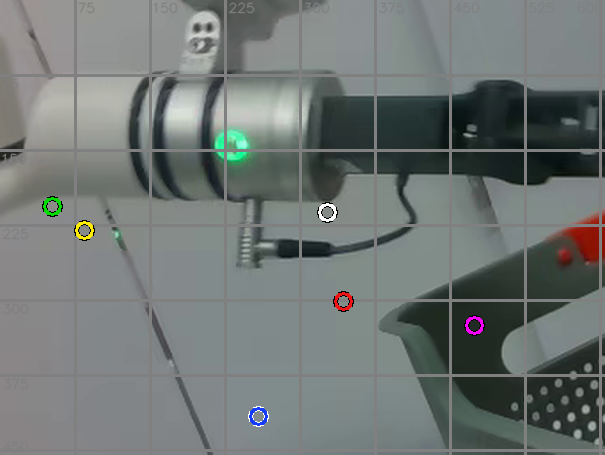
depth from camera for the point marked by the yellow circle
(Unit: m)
0.850 meters
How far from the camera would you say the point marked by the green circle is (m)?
0.844 meters
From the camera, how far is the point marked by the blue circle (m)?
0.887 meters
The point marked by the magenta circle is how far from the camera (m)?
0.559 meters
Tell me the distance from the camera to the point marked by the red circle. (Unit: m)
0.895 meters
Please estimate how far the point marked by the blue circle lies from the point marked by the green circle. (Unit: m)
0.233 meters
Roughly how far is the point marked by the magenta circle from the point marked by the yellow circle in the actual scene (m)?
0.391 meters
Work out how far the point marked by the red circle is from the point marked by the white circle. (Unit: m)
0.076 meters
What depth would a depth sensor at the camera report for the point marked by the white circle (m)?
0.888 meters
